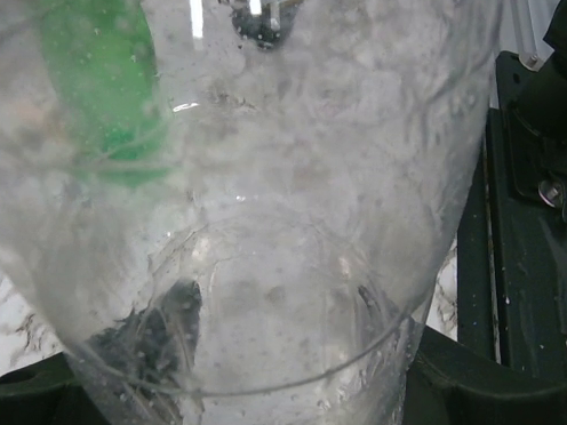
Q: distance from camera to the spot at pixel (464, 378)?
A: 7.1 centimeters or so.
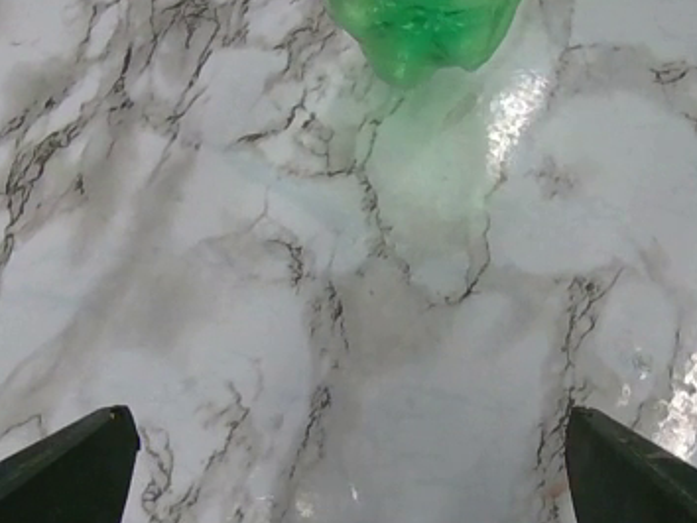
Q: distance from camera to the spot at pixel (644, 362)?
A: 24.8 centimeters or so.
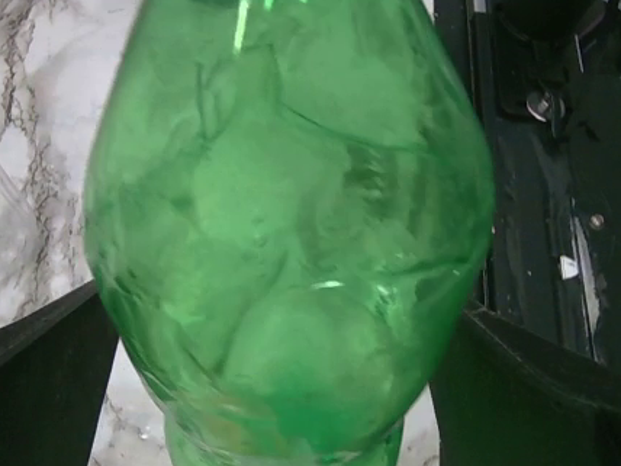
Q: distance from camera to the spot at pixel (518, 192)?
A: 41.1 centimeters or so.
